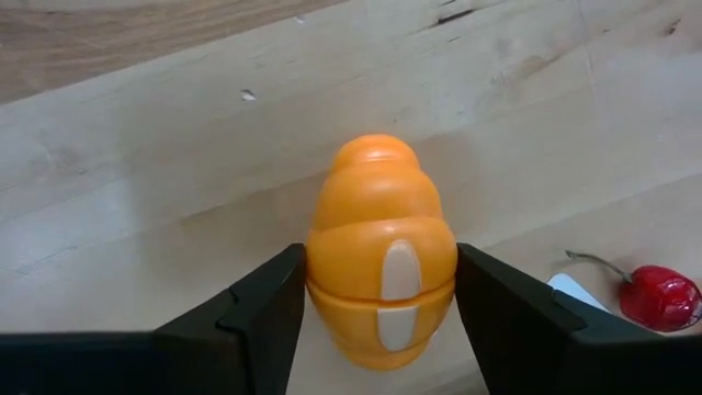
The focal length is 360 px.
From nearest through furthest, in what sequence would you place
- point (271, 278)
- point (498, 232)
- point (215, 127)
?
1. point (271, 278)
2. point (215, 127)
3. point (498, 232)

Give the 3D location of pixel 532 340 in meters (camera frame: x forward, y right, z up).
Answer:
(0.068, 0.035, -0.027)

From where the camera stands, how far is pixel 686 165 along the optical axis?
13.0 cm

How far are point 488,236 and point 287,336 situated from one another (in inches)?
3.10

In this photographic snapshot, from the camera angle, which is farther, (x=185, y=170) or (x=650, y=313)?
(x=650, y=313)

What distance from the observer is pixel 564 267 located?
0.135 metres

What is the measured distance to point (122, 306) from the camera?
11.4cm

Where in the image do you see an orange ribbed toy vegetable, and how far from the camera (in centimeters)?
(381, 263), 8.7 centimeters

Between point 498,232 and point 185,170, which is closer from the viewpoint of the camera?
point 185,170

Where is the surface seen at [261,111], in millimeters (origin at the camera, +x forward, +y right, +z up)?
(103, -27, 26)

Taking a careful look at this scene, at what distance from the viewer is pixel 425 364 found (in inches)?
5.44

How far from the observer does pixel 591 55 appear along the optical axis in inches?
4.46

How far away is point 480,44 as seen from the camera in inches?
4.22

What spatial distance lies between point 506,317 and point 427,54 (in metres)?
0.076

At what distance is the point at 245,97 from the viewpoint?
0.102 meters

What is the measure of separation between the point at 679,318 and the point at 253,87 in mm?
164

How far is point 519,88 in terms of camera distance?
4.44 inches

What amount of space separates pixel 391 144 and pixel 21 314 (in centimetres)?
12.5
